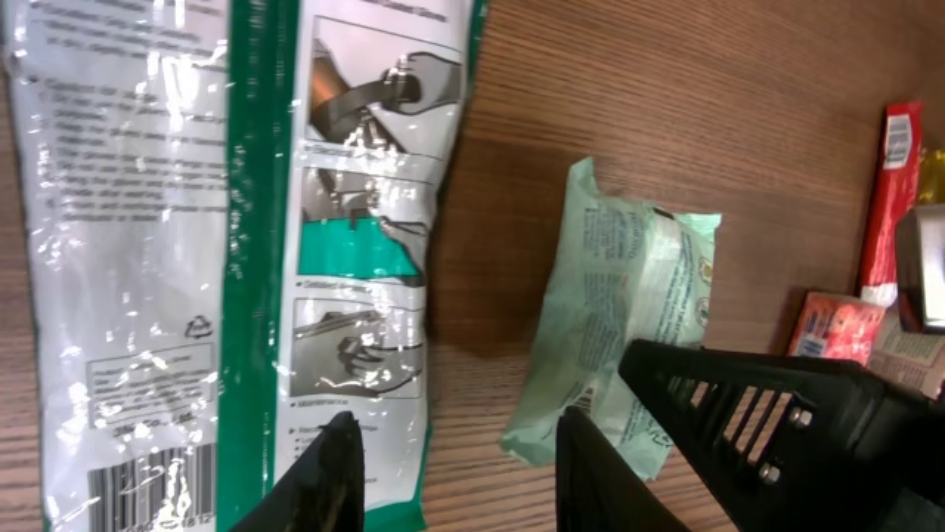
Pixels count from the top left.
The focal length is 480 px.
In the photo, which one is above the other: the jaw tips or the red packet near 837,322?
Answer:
the red packet near 837,322
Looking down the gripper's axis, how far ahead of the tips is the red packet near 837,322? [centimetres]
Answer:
18.7
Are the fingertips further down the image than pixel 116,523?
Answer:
no
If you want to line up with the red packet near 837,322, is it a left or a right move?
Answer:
right
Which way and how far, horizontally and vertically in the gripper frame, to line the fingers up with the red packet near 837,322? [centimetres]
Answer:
23.3 right and 9.4 down
